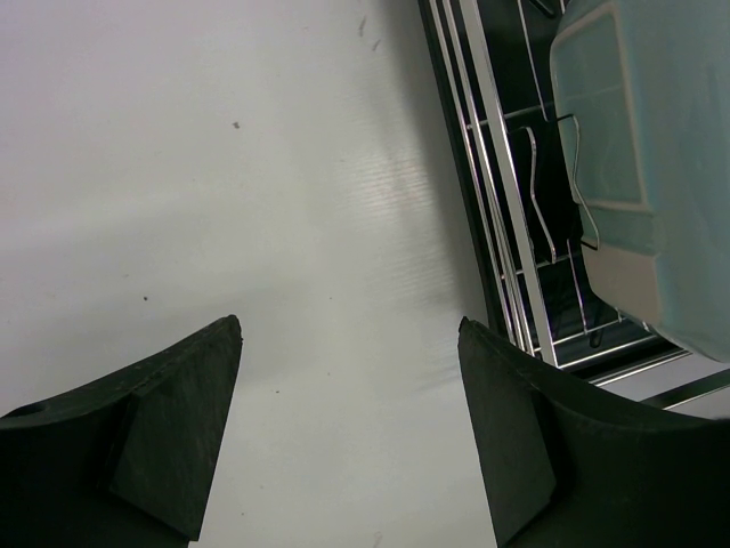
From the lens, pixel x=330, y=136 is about 34.3cm away.
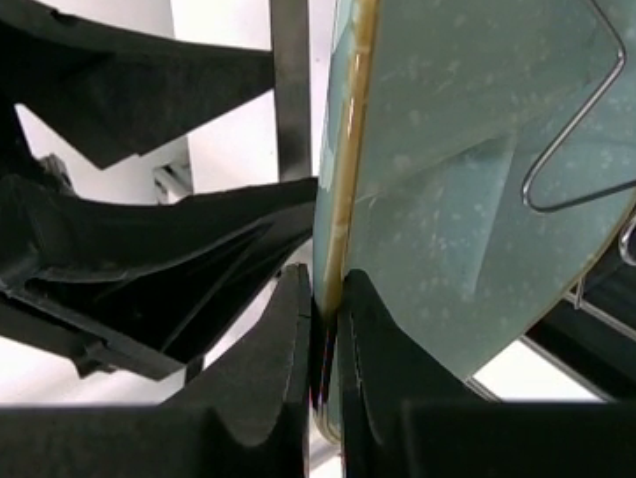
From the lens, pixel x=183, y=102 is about 23.8cm away.
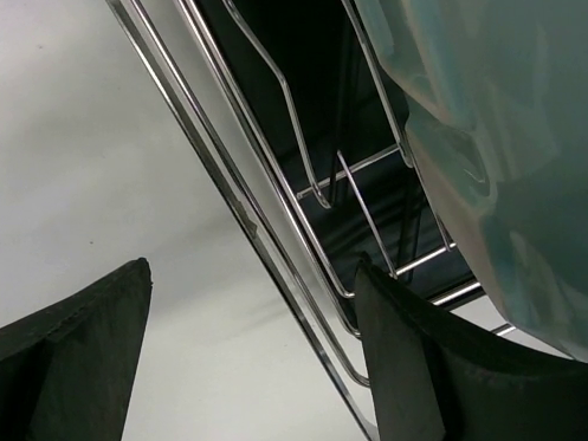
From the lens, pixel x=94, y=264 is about 27.1cm away.
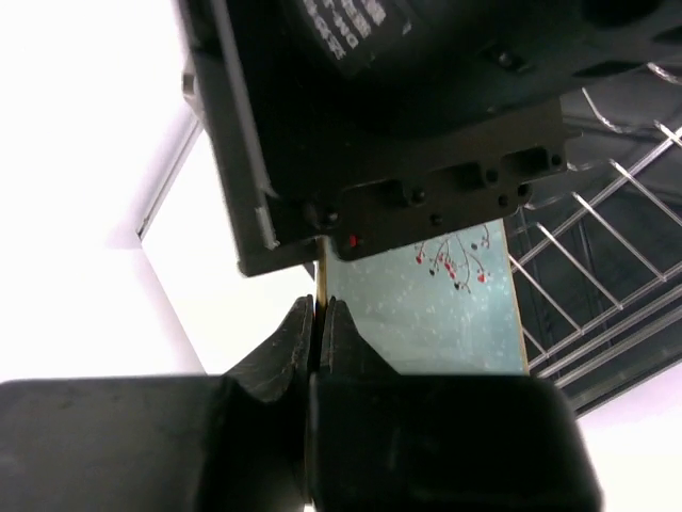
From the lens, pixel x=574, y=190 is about 29.1cm away.
